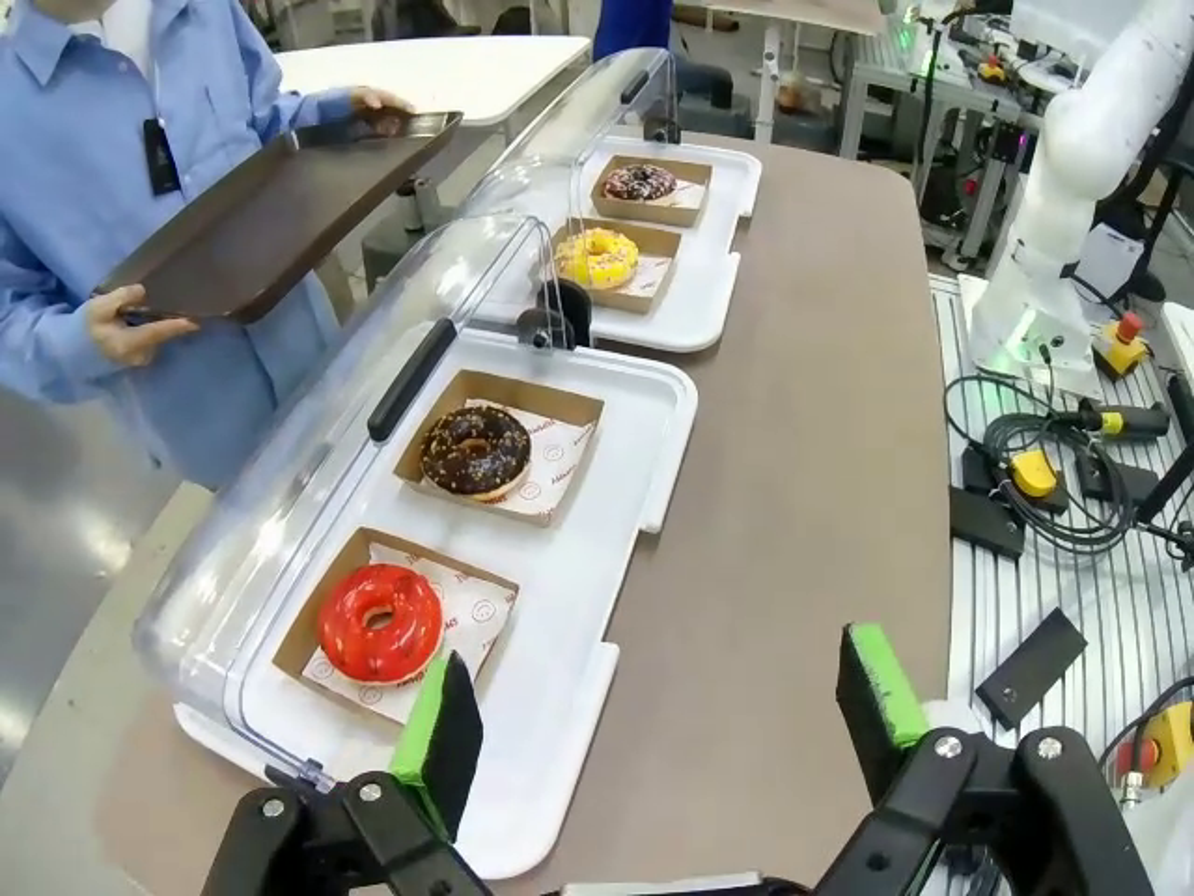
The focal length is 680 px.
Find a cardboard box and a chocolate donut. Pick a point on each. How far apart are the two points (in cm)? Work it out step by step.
Cardboard box: at (556, 452), depth ≈ 57.6 cm
Chocolate donut: at (474, 448), depth ≈ 54.8 cm
Gap in the image plane ≈ 6.6 cm
Depth gap = 57.6 - 54.8 = 2.8 cm
Distance = √(gap in the image plane² + depth gap²) = √(6.6² + 2.8²) = 7.2 cm
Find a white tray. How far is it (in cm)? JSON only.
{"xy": [545, 680], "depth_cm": 44.8}
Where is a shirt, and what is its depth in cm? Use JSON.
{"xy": [81, 206], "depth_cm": 50.3}
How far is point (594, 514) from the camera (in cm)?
53.7
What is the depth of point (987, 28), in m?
2.097
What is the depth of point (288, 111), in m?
0.701
